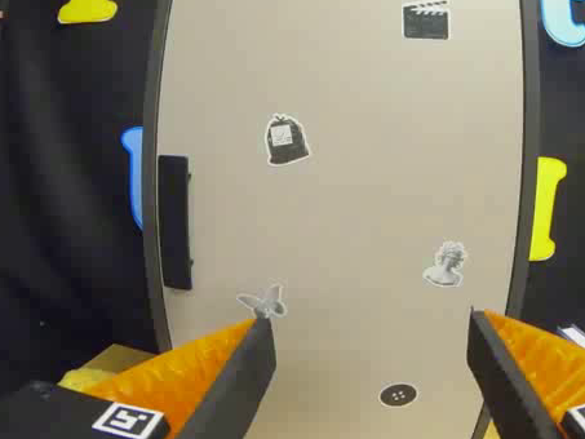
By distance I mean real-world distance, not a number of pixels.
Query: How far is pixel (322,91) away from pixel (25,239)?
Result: 966 mm.
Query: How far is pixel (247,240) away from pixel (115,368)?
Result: 595 mm.
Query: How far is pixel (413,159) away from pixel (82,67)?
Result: 897 mm.
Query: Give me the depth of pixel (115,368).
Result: 763 mm.
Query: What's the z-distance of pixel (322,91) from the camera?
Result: 364 mm.
